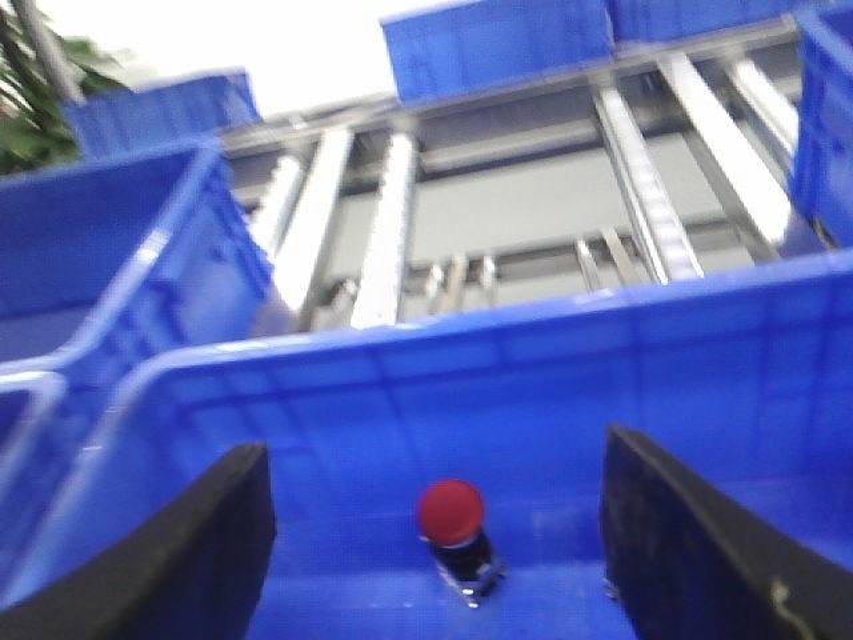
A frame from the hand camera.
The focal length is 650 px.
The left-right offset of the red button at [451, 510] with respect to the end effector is 1 cm to the right.
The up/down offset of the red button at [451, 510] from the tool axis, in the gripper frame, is 16 cm down.
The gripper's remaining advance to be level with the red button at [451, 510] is 20 cm.
